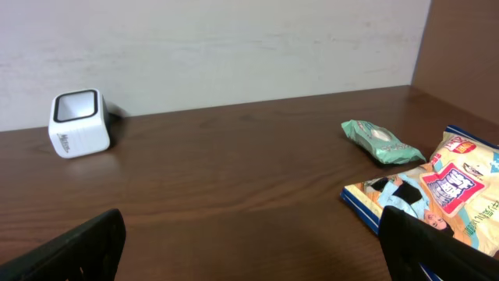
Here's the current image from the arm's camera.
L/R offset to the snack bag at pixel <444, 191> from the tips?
23.1 cm right

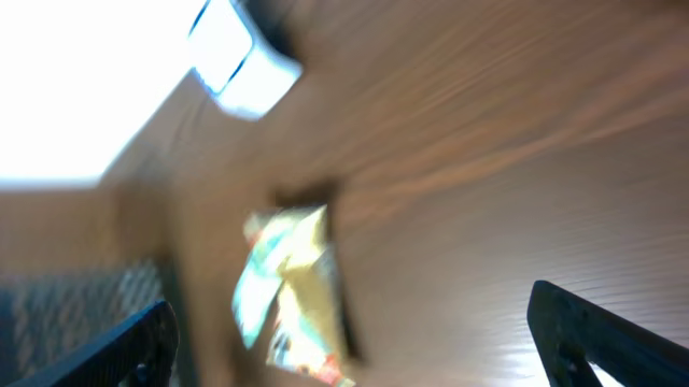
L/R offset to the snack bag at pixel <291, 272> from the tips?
5.6 cm left

